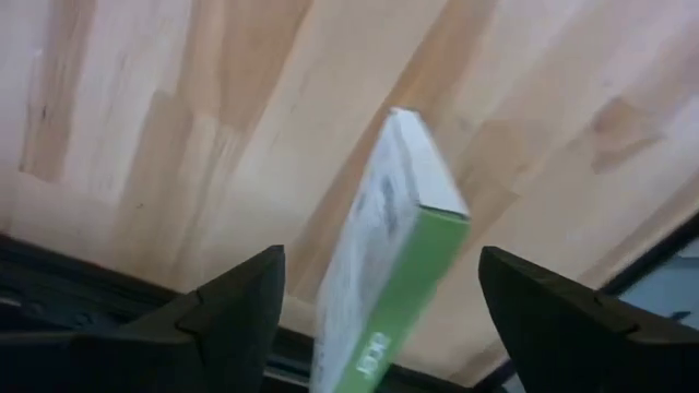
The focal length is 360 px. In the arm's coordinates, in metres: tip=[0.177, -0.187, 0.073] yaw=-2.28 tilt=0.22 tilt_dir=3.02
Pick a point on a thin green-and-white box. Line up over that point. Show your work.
Thin green-and-white box: pixel (395, 257)
Going straight down, the gripper lands at: (385, 261)
Offset right in the picture ≈ 0.001 m
Offset up in the picture ≈ 0.010 m
Picture right, in the arm's axes = (cos(yaw), sin(yaw)) = (cos(-2.28), sin(-2.28)) = (-0.651, -0.759)
Picture up, in the arm's axes = (-sin(yaw), cos(yaw)) = (0.759, -0.651)
Move = offset right · picture right + offset up · picture up = 0.001 · (-0.651, -0.759) + 0.010 · (0.759, -0.651) = (0.007, -0.007) m
Target = tip + move = (0.177, -0.187) + (0.007, -0.007) = (0.184, -0.194) m
Distance to move = √(0.007² + (-0.007)²) = 0.010 m
Already lined up (within 0.02 m)? 0.010 < 0.02, so yes
